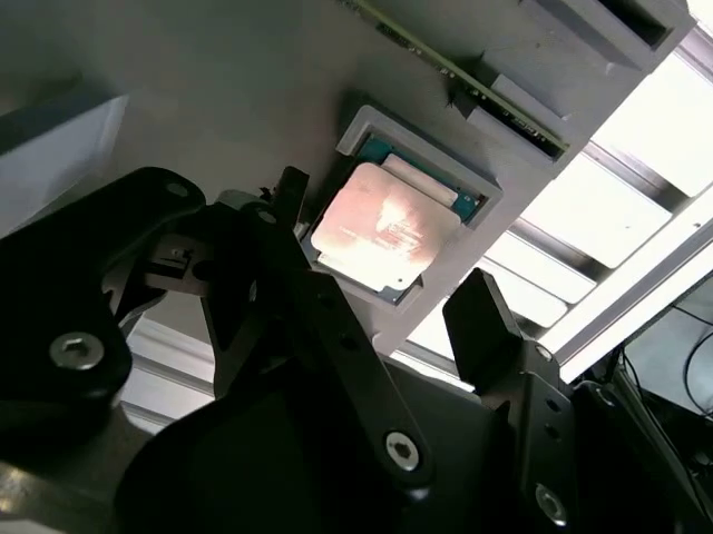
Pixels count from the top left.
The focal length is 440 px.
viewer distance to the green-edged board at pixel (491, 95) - 4.6 in
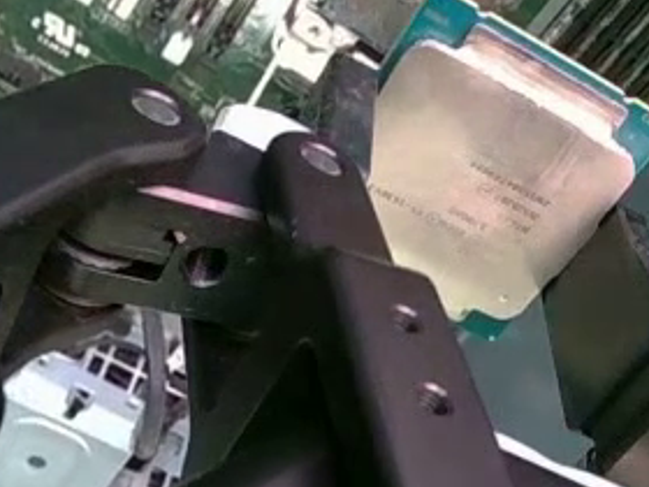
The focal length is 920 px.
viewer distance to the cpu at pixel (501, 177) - 5.7 in
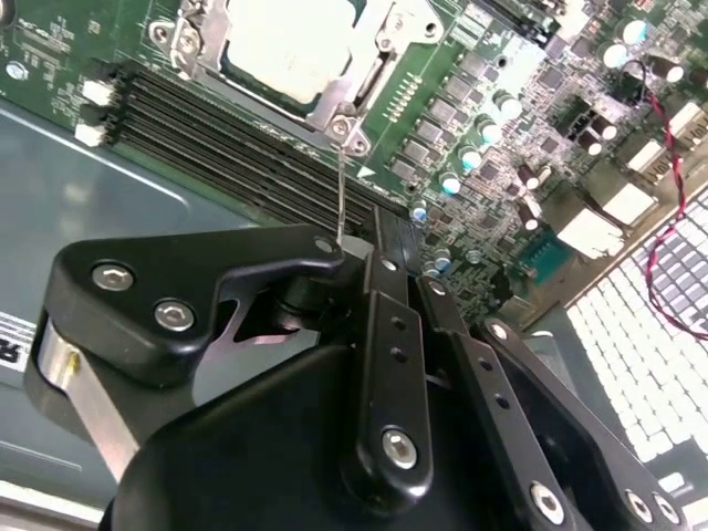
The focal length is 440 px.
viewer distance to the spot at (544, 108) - 7.3 in
